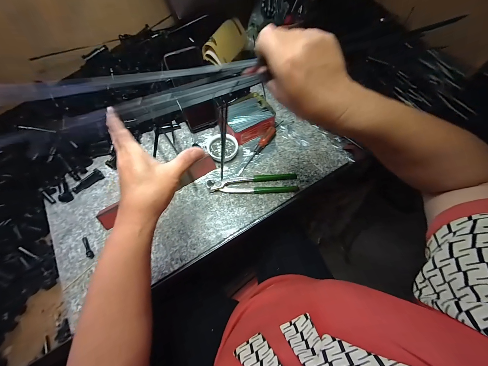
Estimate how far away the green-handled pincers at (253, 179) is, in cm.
46.4
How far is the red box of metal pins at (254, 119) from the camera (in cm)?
53.2
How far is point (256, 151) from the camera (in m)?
0.489
